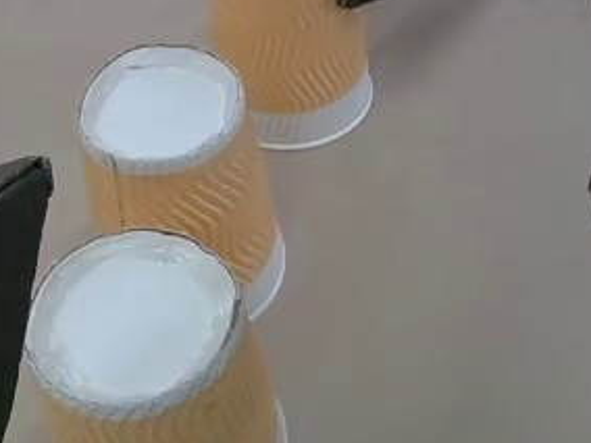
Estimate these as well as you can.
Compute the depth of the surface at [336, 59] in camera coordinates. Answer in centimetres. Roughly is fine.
31 cm
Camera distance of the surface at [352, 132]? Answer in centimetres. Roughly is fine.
34 cm
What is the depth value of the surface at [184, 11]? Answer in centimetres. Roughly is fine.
39 cm
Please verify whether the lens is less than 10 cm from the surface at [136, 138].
no
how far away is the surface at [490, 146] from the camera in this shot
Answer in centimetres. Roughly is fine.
33 cm
